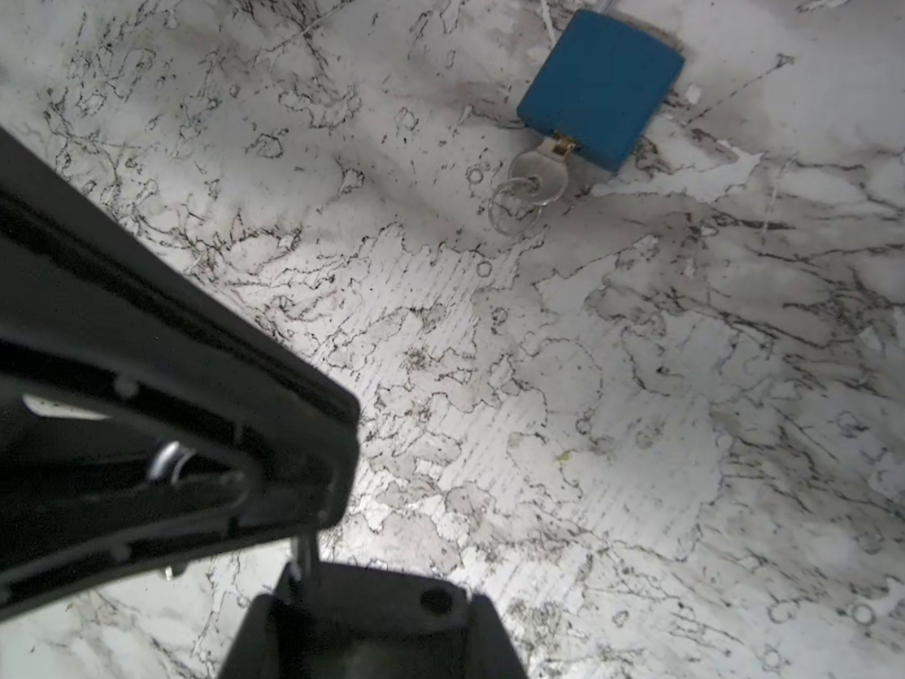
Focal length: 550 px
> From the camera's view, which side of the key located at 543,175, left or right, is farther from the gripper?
Right
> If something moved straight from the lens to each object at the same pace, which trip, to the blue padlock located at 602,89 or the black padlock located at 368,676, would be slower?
The blue padlock
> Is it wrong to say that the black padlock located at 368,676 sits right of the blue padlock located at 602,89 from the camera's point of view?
Yes
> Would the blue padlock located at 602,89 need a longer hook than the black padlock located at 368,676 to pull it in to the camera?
Yes
